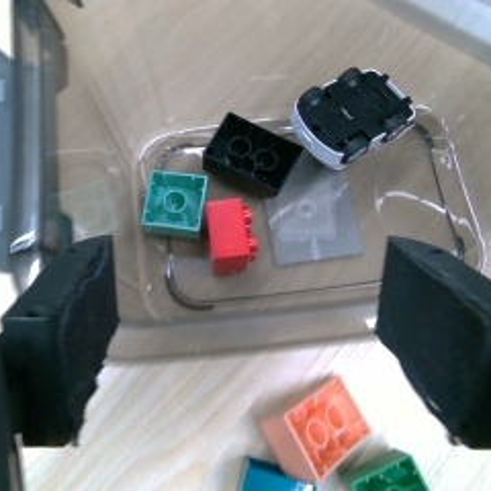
For a two-finger grasp, how wide is the red brick? Answer: Around 0.9 inches.
Please estimate the real-world length of the red brick, taking its longest visible dimension. Answer: Around 1.5 inches.
